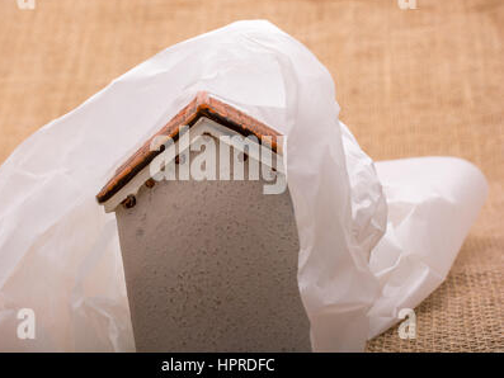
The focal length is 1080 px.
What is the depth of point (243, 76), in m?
0.50
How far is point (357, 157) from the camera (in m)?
0.53
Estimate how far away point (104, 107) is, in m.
0.53
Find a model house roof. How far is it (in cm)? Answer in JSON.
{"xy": [189, 119], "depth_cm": 43.3}
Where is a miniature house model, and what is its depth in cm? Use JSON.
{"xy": [208, 236], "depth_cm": 45.1}
